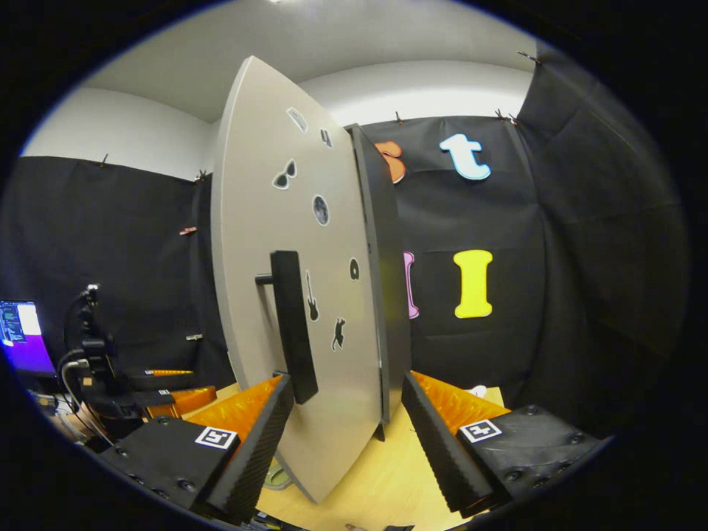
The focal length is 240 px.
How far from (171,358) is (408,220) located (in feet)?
4.601

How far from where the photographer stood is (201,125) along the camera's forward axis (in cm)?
135.2

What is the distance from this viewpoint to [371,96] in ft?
3.380

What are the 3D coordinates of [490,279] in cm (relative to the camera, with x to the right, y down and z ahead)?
(56.2, 5.9, 84.8)

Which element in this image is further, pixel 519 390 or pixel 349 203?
pixel 519 390

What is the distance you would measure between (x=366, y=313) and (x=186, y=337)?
1154mm

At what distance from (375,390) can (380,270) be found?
0.288 meters

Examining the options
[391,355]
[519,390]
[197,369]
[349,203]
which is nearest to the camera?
[349,203]

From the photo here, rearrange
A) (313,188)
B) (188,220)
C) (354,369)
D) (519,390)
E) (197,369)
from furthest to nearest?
(188,220)
(197,369)
(519,390)
(354,369)
(313,188)

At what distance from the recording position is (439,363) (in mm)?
901

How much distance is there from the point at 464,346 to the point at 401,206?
72.4 cm

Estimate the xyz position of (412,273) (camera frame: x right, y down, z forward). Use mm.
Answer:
(238, 35, 930)

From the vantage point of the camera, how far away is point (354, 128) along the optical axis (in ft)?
1.575

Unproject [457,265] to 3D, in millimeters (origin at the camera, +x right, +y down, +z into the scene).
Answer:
(418, 0, 884)

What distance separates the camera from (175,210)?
1.060 metres

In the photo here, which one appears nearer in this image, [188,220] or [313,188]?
[313,188]

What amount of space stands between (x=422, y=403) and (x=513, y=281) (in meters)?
0.960

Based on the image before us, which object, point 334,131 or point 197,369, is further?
point 197,369

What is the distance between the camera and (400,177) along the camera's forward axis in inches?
36.99

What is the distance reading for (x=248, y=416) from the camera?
83 millimetres

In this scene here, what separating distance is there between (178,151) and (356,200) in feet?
5.544

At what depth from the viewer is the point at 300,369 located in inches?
6.23

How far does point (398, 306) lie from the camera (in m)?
0.580
